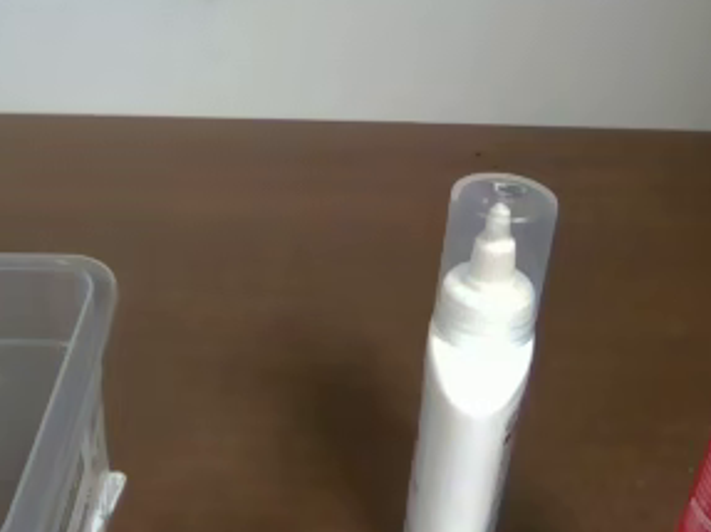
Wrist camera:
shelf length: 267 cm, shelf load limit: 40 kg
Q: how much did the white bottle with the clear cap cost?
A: can't tell from the photo
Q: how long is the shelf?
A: the shelf is 267 cm long.
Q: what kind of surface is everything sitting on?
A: it's a dark brown surface that looks like wood.
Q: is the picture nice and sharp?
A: no, it's a bit soft and blurry.
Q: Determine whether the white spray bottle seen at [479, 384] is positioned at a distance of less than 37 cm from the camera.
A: Yes.
